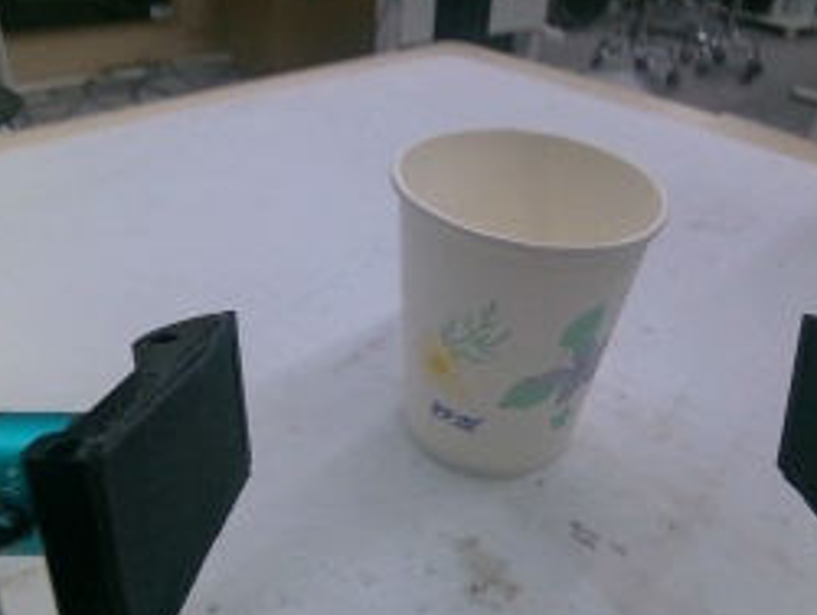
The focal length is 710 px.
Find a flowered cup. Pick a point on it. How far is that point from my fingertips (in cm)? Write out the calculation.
Where the fingertips would meet: at (511, 393), depth ≈ 11.4 cm
Flowered cup: at (527, 322), depth ≈ 16.8 cm
Ahead = object depth - fingertip depth = 16.8 - 11.4 = 5.4 cm
Right of the fingertips ≈ 0.8 cm
Down from the fingertips ≈ -1.3 cm
Total distance = sqrt(ahead^2 + right^2 + down^2) = sqrt(5.4^2 + 0.8^2 + (-1.3)^2) = 5.6 cm
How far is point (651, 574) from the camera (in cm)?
18.4
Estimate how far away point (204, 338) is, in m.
0.094
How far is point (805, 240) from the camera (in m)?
0.363
